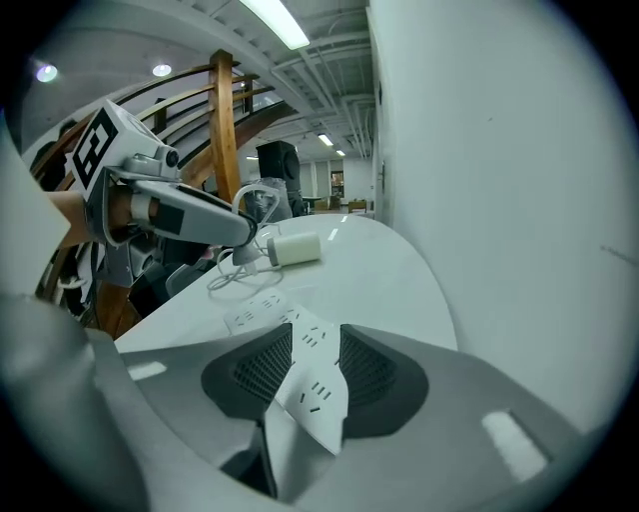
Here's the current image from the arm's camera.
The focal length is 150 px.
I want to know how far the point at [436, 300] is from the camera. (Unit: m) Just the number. 0.2
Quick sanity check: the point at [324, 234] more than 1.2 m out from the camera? no
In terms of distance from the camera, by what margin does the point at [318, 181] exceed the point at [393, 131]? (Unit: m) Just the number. 3.4
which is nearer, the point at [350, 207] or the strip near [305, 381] strip near [305, 381]
